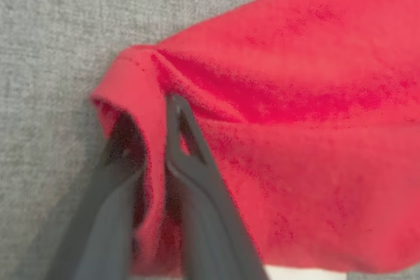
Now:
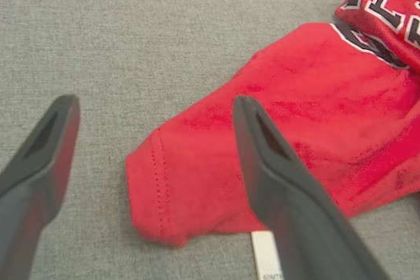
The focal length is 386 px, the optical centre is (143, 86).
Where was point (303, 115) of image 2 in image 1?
[378, 69]
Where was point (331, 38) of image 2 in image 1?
out of view
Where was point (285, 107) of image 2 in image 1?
[356, 49]
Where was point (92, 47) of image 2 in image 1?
out of view
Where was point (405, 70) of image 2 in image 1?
out of view
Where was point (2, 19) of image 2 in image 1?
out of view
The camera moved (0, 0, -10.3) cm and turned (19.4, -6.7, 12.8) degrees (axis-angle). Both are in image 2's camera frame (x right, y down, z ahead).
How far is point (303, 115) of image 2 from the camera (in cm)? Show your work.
In image 1: (378, 69)
Lens distortion: small
With the camera's turn undone = (378, 69) rotated by (-19.4, 6.7, -12.8) degrees = (455, 142)
Disparity in x = 455 - 303 = 152 px
Pixels from centre = 455 - 143 = 312 px
Depth = (focal length × move right - pixels from centre × move ahead) / disparity = (386 × 0 - 312 × (-10.3)) / 152 = (0 - (-3213.6)) / 152 = 3213.6 / 152 = 21.1 cm
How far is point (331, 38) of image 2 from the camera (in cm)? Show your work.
In image 1: out of view, so can't triangulate
Depth ≈ 25.1 cm
